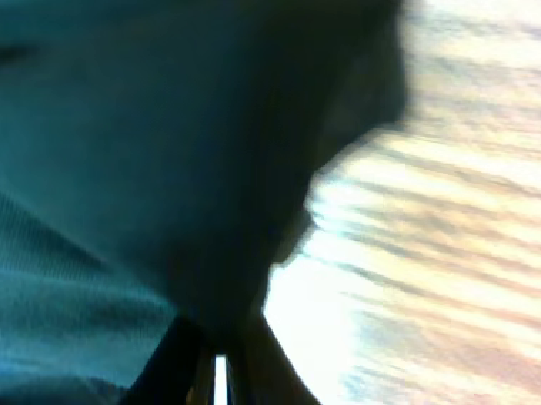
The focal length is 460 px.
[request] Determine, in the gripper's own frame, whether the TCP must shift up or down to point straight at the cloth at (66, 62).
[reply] up
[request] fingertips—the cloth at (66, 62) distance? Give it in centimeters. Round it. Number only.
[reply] 7
